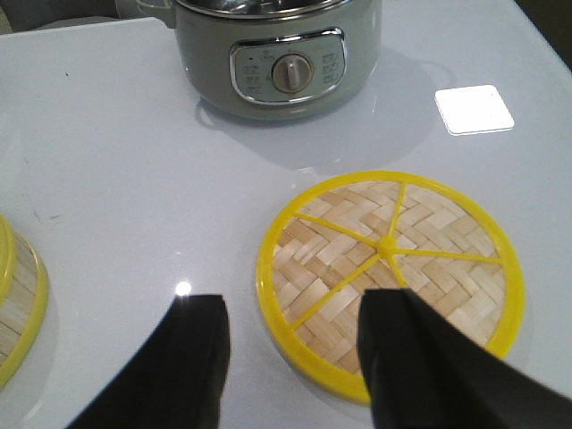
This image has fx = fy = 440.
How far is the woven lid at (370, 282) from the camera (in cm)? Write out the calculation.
Real span ≈ 21.9 cm
Opposite edges: (266, 318), (505, 237)
Span in the image = √((505 - 266)² + (318 - 237)²) = 252 px
Depth = focal length × real span / span in the image = 440 × 21.9 / 252 = 38.2 cm
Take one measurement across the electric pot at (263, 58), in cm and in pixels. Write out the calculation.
Real span ≈ 22.4 cm
Opposite edges: (182, 59), (376, 59)
Span in the image = 376 - 182 = 194 px
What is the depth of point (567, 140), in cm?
48.1
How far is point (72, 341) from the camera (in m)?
0.380
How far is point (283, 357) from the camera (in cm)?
35.7
